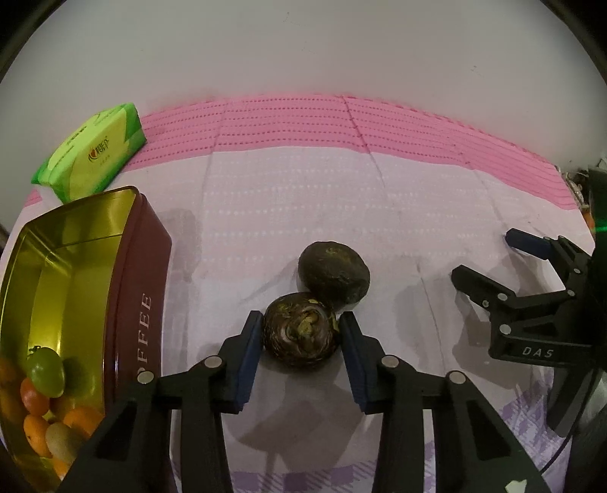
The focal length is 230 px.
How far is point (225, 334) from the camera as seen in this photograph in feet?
0.40

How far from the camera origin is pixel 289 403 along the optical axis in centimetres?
10.4

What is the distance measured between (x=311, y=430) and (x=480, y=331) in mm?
129

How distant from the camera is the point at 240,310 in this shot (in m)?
0.13

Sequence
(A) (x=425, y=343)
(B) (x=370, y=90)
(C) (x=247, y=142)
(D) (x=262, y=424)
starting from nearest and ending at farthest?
1. (D) (x=262, y=424)
2. (A) (x=425, y=343)
3. (C) (x=247, y=142)
4. (B) (x=370, y=90)

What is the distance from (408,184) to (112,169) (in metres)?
0.30

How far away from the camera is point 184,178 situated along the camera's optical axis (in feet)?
0.59

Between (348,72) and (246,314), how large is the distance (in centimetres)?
33.0

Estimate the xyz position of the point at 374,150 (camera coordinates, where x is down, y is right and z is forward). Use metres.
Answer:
(-0.110, 0.073, 0.212)

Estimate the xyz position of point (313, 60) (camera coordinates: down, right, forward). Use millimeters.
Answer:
(-267, 15, 231)

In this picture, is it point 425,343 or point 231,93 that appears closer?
point 425,343

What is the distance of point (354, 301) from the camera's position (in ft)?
0.40

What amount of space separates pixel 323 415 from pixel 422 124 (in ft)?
1.16

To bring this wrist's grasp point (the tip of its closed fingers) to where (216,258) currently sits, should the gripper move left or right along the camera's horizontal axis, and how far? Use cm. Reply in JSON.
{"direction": "left", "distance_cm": 5.5}

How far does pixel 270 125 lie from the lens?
229 millimetres

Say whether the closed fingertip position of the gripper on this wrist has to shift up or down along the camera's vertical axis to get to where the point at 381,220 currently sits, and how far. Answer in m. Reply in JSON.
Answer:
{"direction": "up", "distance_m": 0.063}

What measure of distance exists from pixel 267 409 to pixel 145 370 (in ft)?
0.22

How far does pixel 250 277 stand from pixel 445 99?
1.325 ft

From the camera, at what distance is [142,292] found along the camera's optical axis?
0.10 metres

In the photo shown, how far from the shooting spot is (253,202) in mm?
168

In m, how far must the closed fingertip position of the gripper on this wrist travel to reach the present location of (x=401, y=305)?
0.06

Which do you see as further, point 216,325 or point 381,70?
point 381,70

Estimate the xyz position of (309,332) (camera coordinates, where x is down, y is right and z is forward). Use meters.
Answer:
(0.033, 0.003, 0.100)

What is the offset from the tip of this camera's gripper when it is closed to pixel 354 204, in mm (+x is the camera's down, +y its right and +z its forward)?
(-76, 40, 42)

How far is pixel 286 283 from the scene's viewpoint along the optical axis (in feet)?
0.45

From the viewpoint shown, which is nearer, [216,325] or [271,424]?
[271,424]

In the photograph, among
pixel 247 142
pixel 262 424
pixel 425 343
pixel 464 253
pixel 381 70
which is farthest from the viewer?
pixel 381 70
